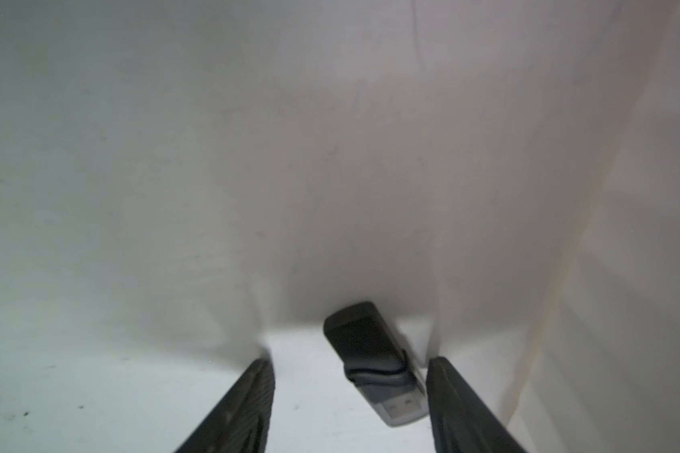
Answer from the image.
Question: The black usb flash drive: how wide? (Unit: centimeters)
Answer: ~2.0 centimetres

